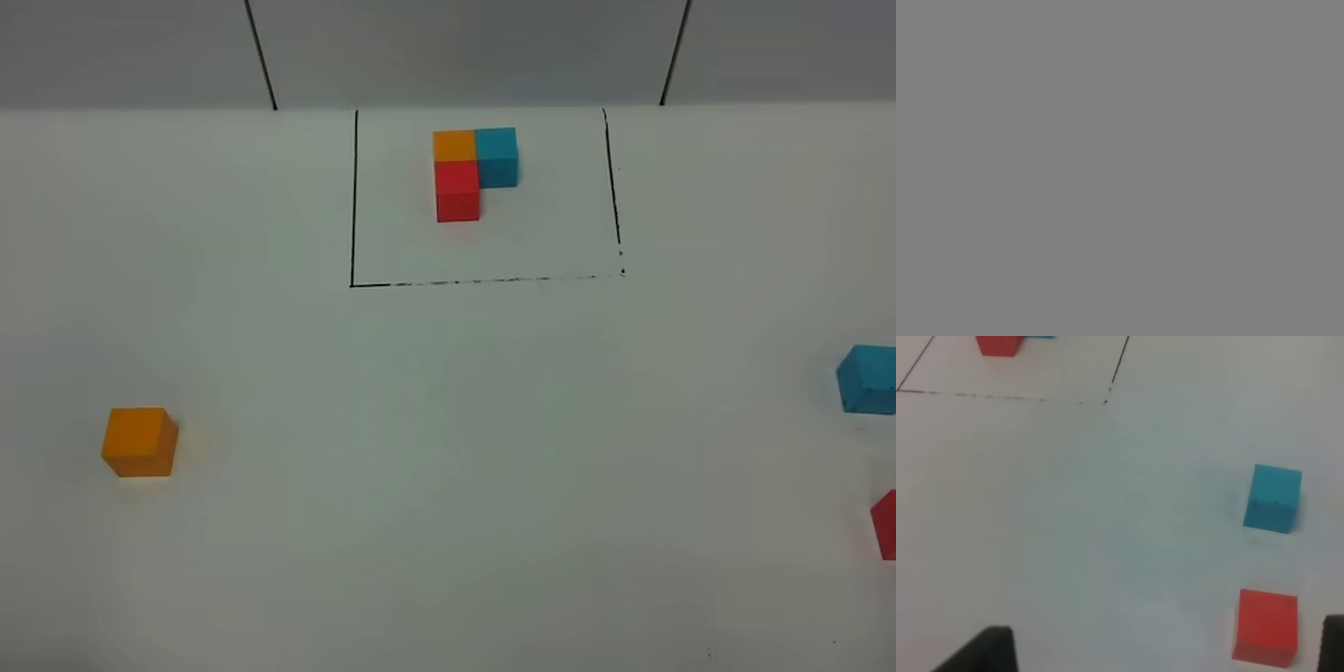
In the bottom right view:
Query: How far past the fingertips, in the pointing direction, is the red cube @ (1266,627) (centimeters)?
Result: Around 17.1 cm forward.
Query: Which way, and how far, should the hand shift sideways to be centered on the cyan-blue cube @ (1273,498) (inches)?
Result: It's 4.2 in right.
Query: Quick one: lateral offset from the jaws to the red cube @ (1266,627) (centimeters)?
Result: My estimate is 8.3 cm right.
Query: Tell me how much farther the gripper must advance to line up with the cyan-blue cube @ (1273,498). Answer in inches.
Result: Something like 10.2 in.
